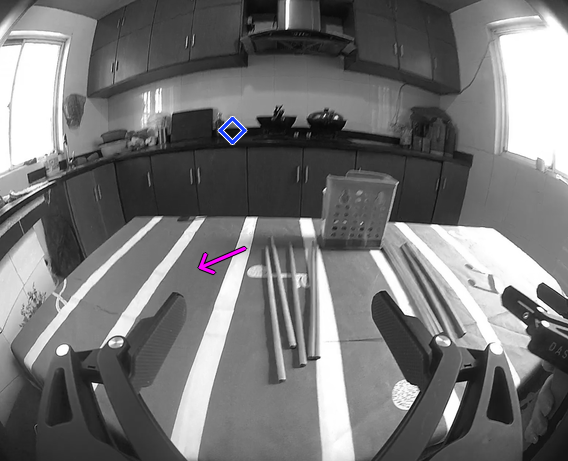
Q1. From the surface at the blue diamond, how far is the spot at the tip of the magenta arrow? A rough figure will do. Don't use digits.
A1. One hundred eighty-three centimetres.

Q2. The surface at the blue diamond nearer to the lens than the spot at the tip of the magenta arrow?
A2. No.

